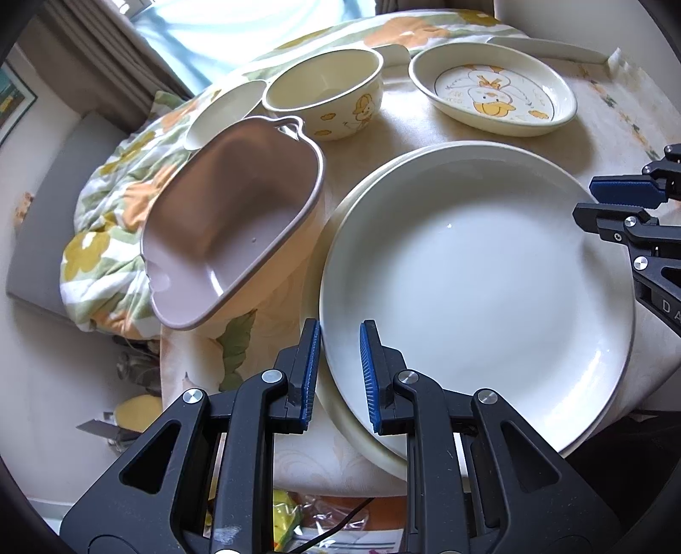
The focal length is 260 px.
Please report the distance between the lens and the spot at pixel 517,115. Around 0.203 m.
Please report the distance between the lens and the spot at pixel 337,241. Around 0.145 m.
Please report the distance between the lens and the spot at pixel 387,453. Around 0.096 m.
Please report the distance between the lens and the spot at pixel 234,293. Around 0.140 m.
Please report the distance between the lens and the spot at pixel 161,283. Around 0.189 m.
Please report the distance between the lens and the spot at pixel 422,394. Around 0.070 m.
